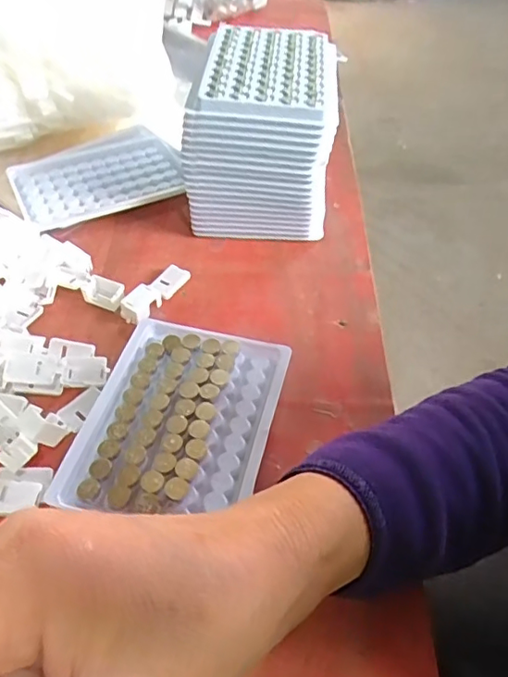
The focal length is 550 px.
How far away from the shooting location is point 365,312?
365 mm

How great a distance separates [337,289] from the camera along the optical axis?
380 mm

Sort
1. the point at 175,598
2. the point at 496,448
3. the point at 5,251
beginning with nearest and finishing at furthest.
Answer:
the point at 175,598
the point at 496,448
the point at 5,251

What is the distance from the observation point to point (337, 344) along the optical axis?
354 millimetres

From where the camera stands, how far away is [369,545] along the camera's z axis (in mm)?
193

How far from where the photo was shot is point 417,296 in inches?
46.11

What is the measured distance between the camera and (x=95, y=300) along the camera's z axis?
0.367 metres

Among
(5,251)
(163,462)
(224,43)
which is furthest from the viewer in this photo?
(224,43)

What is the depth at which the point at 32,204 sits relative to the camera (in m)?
0.415

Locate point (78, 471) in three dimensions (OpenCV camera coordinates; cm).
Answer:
(-8.9, 6.7, 28.0)

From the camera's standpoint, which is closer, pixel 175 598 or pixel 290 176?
pixel 175 598

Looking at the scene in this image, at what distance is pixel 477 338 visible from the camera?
1.108m

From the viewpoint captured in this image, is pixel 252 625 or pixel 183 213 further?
pixel 183 213

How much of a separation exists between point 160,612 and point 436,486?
5.32 inches

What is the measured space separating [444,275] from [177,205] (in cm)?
93.5

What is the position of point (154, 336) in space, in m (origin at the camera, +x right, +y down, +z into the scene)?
(-0.062, -0.001, 0.348)

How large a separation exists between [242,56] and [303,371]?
22.8cm

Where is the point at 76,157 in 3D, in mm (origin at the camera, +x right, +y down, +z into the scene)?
(-146, -149, 455)

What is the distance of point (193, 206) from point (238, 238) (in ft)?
0.137

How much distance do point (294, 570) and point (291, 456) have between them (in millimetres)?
131

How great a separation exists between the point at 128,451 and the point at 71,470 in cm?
2.9

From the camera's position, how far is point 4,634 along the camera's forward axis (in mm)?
112
